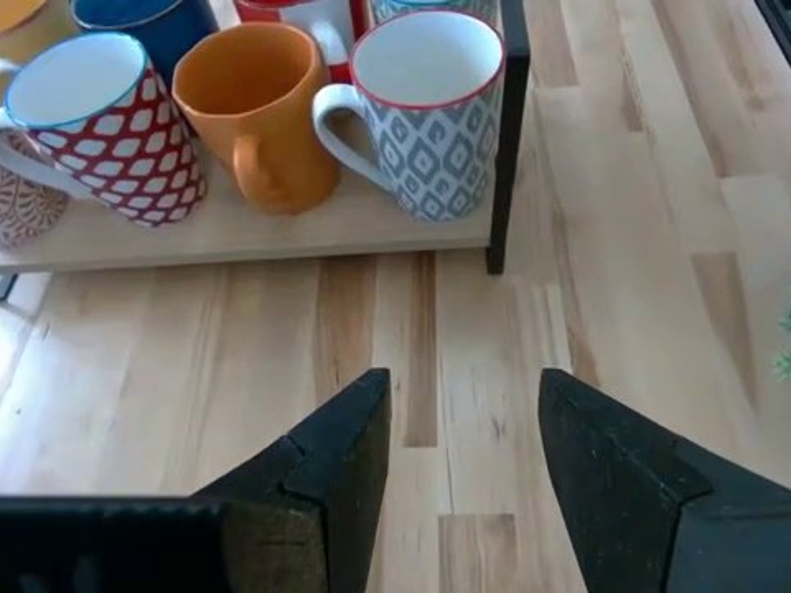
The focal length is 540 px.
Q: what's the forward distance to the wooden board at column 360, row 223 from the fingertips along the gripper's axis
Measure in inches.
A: 10.8 inches
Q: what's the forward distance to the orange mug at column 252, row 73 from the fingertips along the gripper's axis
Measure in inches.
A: 11.3 inches
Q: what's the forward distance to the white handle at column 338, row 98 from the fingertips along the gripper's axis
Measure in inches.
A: 8.7 inches
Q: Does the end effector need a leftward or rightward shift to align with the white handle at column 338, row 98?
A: left
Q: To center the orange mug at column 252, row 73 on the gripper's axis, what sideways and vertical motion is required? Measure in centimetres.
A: 12.5 centimetres to the left, then 7.7 centimetres up
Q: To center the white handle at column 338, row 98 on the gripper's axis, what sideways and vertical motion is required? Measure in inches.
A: 2.3 inches to the left, then 2.4 inches up
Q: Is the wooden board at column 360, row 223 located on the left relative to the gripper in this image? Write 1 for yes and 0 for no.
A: 1
